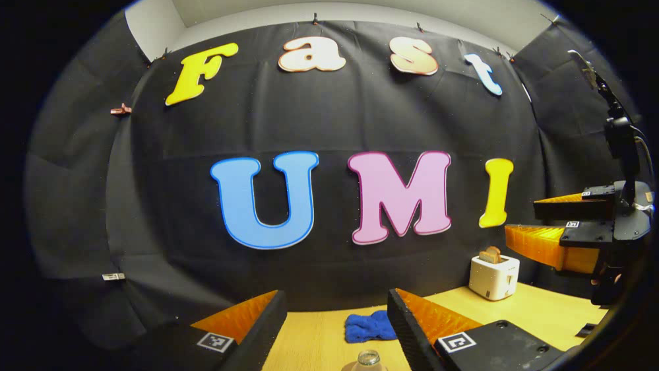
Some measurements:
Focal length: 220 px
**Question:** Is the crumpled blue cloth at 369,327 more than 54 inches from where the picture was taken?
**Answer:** Nope

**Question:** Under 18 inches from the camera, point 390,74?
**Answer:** Nope

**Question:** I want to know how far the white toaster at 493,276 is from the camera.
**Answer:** ~21.2 inches

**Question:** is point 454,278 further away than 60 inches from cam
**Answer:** Nope

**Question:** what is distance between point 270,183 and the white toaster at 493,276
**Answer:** ~33.8 inches

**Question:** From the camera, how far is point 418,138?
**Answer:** ~25.4 inches

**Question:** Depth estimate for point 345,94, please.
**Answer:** ~24.9 inches

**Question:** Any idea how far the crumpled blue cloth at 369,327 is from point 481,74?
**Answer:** ~50.2 inches

